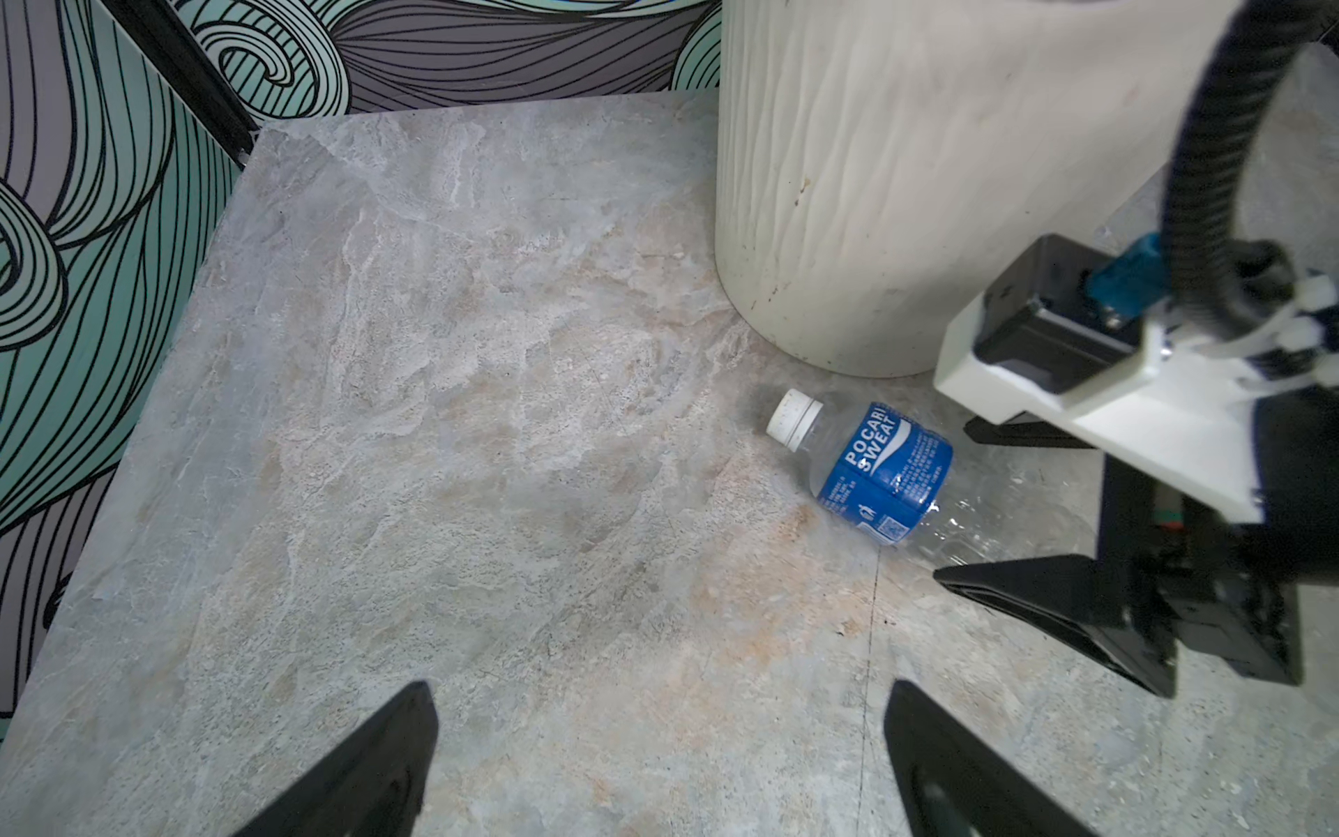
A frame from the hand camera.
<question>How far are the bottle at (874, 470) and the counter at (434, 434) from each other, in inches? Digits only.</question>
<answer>10.7</answer>
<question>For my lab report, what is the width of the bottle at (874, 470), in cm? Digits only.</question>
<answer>6.0</answer>
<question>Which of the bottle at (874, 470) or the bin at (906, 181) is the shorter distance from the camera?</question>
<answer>bin</answer>
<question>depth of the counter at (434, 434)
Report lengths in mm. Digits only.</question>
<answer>316</answer>
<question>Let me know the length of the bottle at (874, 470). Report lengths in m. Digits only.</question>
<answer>0.097</answer>
